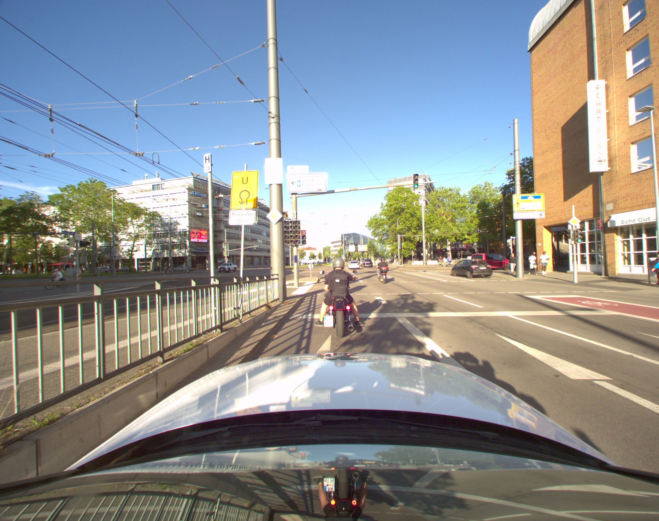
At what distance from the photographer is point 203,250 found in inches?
2680

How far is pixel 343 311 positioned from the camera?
4812 mm

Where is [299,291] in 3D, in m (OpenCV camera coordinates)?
(-1.66, 1.57, 11.98)

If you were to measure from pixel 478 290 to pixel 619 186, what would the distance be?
40.8ft

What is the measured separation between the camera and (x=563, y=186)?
18987 mm

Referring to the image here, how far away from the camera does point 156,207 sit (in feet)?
220

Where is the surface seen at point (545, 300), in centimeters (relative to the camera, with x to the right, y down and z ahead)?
(756, 146, 880)

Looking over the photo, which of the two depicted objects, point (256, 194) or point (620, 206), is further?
point (620, 206)

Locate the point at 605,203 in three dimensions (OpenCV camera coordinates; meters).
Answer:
(17.52, -3.54, 15.89)

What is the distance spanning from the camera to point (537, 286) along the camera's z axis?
13269 mm

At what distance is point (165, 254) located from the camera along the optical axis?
66.4 meters

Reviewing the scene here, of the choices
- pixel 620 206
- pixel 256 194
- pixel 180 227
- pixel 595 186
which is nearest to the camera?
pixel 256 194

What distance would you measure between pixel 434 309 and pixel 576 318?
3.58m

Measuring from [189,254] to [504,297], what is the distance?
233ft

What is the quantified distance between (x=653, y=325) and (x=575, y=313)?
1331mm

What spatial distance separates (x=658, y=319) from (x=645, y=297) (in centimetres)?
486

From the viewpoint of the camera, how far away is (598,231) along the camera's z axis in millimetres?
17056

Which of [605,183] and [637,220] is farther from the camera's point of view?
[605,183]

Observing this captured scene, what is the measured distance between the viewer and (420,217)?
59643 mm

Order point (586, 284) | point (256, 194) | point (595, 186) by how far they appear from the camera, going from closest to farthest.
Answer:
point (256, 194) → point (586, 284) → point (595, 186)

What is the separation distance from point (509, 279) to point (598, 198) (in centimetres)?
772

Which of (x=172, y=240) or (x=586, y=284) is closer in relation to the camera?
(x=586, y=284)

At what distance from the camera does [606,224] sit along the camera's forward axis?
15.9m
